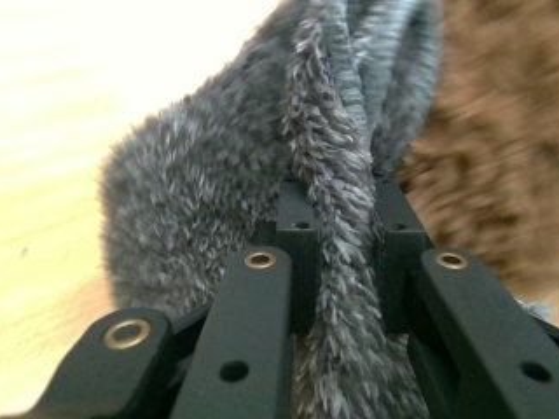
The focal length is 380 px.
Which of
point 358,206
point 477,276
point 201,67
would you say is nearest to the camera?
point 477,276

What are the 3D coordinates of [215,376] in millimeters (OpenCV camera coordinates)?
(-8, 22, 51)

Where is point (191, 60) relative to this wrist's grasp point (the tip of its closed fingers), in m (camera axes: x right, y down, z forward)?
(-0.073, -0.096, 0.154)

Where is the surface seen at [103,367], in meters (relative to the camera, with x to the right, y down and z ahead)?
(-0.024, 0.022, 0.055)

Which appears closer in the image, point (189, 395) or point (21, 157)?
point (189, 395)

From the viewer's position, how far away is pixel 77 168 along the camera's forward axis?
0.662 feet

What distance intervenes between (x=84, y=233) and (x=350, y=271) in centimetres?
14.2

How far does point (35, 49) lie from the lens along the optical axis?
0.259 metres

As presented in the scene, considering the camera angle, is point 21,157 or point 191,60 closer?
point 21,157

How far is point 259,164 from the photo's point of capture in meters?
0.107

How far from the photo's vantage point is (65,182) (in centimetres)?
19.6

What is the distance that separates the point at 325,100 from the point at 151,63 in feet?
0.655

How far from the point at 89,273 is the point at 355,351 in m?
0.132

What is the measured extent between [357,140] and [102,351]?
2.68 inches

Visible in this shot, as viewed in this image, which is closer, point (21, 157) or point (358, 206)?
point (358, 206)

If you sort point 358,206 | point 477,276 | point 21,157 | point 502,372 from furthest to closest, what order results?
1. point 21,157
2. point 358,206
3. point 477,276
4. point 502,372

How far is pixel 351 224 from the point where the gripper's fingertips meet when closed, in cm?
2.2

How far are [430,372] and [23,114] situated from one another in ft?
0.807

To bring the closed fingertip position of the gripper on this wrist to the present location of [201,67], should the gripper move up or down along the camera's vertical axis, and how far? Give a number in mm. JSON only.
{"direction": "up", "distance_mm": 90}

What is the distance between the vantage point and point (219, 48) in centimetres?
27.1

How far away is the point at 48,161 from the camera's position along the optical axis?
0.667 feet

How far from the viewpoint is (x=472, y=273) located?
2.69 inches

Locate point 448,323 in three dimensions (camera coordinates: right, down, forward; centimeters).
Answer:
(2.8, 1.9, 6.0)

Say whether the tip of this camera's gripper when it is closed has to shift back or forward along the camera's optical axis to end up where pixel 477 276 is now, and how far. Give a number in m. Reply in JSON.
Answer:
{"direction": "back", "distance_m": 0.040}

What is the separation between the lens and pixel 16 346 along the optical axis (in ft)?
0.491

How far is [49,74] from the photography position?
24.6 centimetres
